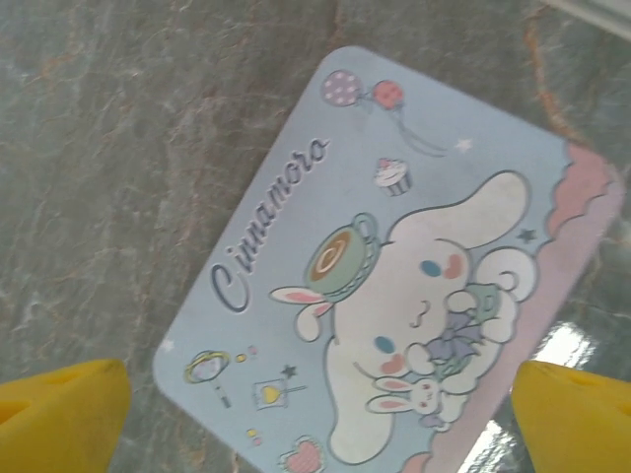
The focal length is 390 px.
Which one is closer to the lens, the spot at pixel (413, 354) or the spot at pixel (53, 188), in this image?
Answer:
The nearer to the camera, of the spot at pixel (413, 354) and the spot at pixel (53, 188), is the spot at pixel (413, 354).
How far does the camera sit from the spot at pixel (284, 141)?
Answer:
As far as I can tell, the spot at pixel (284, 141) is 22 centimetres from the camera.
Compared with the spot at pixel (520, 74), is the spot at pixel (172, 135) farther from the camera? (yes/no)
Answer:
Yes
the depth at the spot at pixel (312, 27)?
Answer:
The depth at the spot at pixel (312, 27) is 25 centimetres.
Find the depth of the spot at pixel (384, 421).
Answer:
The camera is separated from the spot at pixel (384, 421) by 19 centimetres.
